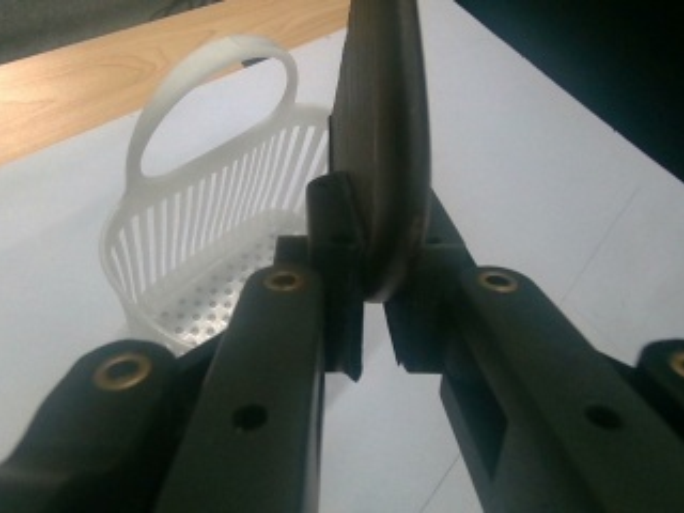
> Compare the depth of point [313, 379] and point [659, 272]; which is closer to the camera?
point [313, 379]
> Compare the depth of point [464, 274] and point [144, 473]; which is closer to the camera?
point [144, 473]
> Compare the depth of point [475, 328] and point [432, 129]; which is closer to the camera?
point [475, 328]
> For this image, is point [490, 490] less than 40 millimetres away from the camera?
no
